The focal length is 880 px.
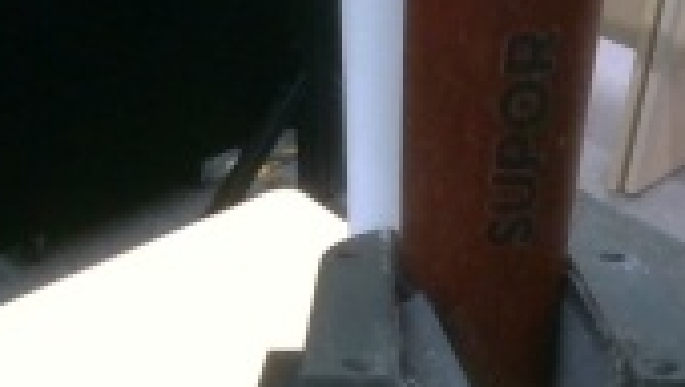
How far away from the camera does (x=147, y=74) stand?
128.0cm

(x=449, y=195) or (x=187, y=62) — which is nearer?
(x=449, y=195)

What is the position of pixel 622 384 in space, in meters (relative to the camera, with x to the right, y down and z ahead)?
(0.025, 0.017, 0.074)

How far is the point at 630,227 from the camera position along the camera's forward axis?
1.914 m

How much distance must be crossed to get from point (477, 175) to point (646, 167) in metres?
2.023

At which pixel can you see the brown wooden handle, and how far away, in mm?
[501,139], 85 mm

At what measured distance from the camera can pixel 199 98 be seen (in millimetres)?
1379

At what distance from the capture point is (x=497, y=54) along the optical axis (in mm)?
82

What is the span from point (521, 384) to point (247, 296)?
0.569m

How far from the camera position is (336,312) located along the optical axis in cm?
8.6

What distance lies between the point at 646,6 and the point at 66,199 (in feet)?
3.931

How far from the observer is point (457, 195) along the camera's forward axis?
0.088 m

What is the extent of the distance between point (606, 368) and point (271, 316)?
567 millimetres

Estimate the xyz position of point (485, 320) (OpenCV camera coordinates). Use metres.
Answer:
(0.015, 0.014, 0.093)

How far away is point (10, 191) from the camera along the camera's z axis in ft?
3.914

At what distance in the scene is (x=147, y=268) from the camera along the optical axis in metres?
0.685

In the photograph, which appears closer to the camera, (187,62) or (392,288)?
(392,288)
